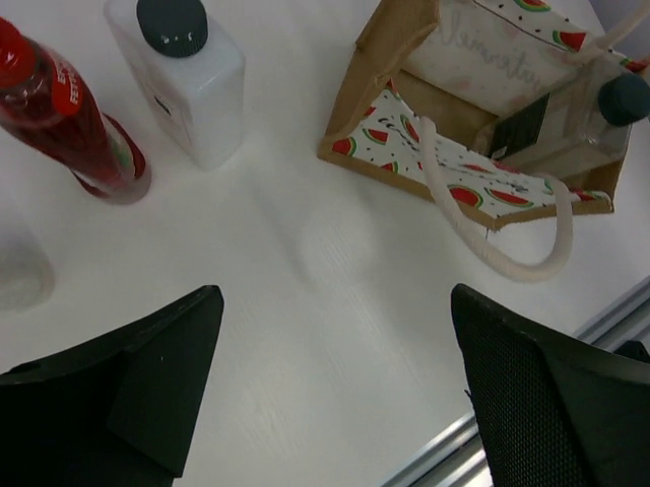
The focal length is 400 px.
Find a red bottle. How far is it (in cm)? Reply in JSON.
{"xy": [71, 122], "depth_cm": 21.4}
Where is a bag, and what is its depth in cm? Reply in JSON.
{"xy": [477, 122], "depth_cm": 44.9}
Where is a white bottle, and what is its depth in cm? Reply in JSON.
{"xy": [189, 86], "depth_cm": 22.2}
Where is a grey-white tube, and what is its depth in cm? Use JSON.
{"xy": [20, 268], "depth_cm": 33.3}
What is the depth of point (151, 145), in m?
0.37
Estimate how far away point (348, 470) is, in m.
0.39
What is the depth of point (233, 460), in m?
0.36
